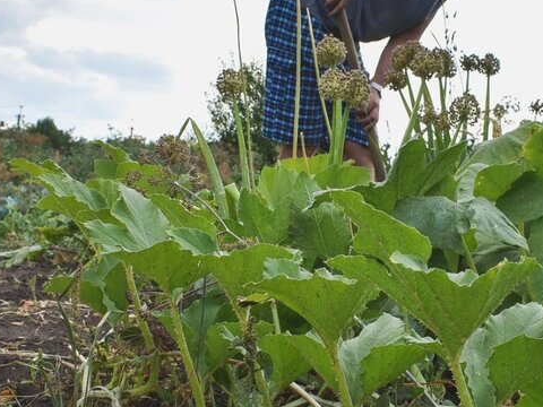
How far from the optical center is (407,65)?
278 centimetres

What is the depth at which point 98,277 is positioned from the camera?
7.76 ft

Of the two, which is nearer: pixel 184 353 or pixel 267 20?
pixel 184 353

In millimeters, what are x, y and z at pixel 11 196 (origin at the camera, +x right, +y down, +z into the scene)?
(-2014, -49, 7661)

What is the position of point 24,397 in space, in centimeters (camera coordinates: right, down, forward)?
(-63, 51, 249)

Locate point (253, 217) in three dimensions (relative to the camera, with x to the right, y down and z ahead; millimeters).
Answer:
(-38, 33, 2170)

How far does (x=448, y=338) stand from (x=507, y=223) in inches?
30.4

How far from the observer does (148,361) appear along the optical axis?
7.41 ft

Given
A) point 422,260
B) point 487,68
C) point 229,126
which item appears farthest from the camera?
point 229,126

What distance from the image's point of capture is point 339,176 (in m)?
2.54

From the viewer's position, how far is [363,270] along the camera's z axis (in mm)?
1390

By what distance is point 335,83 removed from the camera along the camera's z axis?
2688mm

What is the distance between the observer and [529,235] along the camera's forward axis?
2242 mm

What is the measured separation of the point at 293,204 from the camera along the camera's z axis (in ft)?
7.39

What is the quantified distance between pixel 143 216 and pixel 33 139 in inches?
303

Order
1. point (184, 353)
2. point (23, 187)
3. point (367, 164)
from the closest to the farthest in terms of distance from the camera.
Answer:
1. point (184, 353)
2. point (367, 164)
3. point (23, 187)

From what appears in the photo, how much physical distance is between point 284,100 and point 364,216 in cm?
350

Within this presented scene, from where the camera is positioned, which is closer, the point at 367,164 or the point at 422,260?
the point at 422,260

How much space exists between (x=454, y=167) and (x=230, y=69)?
885 millimetres

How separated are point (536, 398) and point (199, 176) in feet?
4.55

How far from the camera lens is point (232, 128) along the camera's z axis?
9.05 metres

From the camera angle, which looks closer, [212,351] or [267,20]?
[212,351]

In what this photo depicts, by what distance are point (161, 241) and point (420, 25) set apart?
3.76 meters
